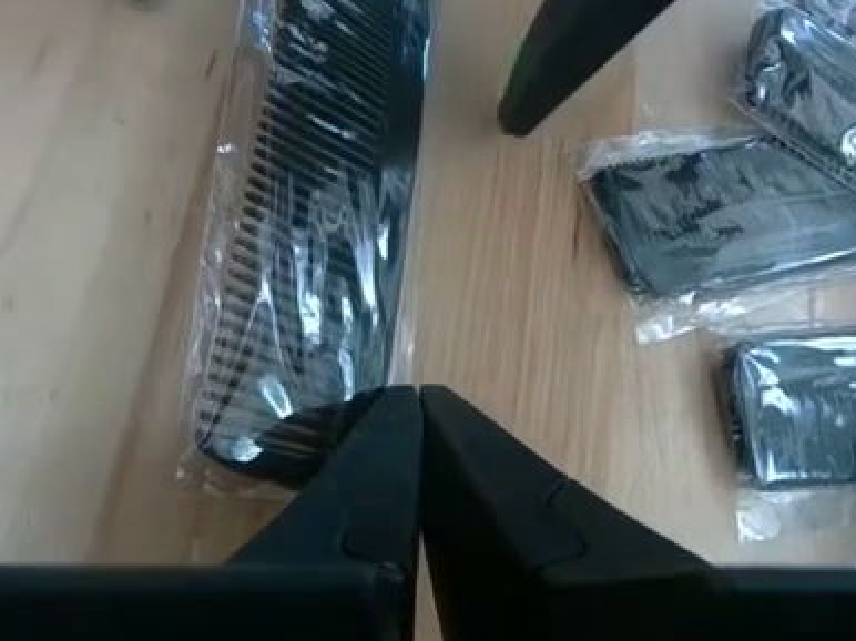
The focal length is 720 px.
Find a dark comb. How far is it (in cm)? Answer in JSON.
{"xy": [318, 198], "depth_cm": 10.3}
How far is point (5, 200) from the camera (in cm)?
10.5
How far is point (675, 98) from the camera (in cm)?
13.1
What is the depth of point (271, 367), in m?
0.097
